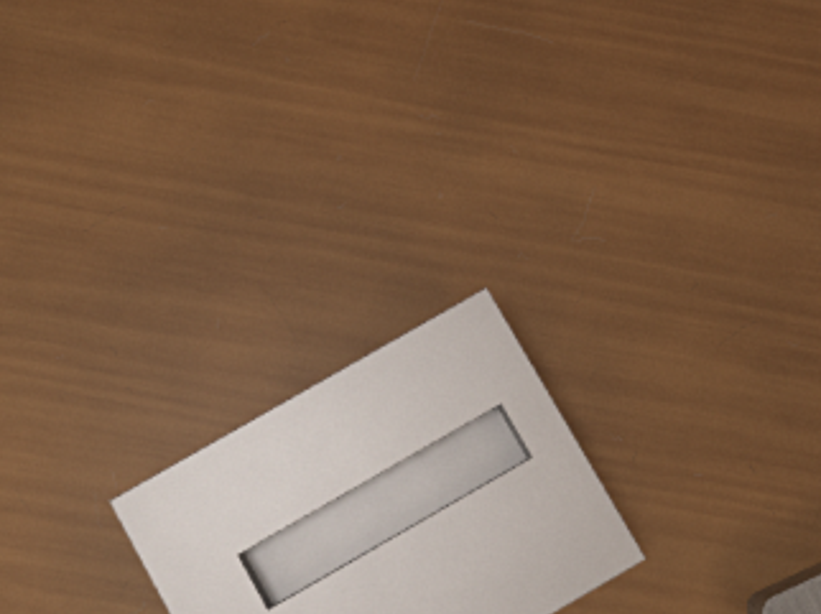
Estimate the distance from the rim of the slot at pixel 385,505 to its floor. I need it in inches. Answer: roughly 0.7 inches
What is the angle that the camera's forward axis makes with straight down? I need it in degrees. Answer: roughly 9 degrees
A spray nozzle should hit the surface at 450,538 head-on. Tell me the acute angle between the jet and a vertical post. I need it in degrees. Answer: roughly 0 degrees
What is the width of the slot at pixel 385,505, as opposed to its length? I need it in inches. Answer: roughly 0.8 inches
